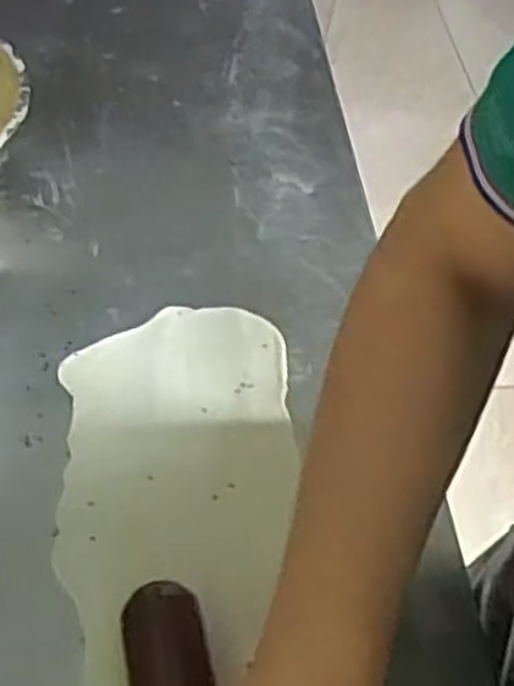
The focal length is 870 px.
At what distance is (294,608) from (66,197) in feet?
1.164

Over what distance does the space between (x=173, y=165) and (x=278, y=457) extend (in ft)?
0.797

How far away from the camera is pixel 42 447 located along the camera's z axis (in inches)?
20.30

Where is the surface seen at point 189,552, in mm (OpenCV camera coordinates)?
(-37, 113, 491)

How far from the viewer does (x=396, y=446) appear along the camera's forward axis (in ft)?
1.231

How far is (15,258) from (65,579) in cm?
22.3

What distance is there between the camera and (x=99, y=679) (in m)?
0.452

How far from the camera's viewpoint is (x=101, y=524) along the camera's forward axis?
493mm

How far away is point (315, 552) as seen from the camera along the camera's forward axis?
1.247 ft

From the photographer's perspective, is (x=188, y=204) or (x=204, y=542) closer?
(x=204, y=542)

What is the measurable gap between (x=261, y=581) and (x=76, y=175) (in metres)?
0.315

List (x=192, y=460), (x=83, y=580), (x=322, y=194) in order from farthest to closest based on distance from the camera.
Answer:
(x=322, y=194)
(x=192, y=460)
(x=83, y=580)

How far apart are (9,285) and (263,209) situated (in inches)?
7.46

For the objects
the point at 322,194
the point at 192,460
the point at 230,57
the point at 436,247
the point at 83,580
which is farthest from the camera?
the point at 230,57

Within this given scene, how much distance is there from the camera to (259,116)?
0.692 m

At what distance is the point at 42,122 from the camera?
641 millimetres

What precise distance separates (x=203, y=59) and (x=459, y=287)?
0.443 m

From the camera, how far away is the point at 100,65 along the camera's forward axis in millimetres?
700

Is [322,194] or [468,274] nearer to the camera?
[468,274]

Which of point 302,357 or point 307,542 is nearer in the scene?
point 307,542

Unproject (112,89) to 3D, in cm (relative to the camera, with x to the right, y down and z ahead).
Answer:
(-11.7, -20.6, 69.0)

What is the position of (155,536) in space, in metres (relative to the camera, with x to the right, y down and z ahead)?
(-0.056, 0.106, 0.494)

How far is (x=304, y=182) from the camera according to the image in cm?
65.4
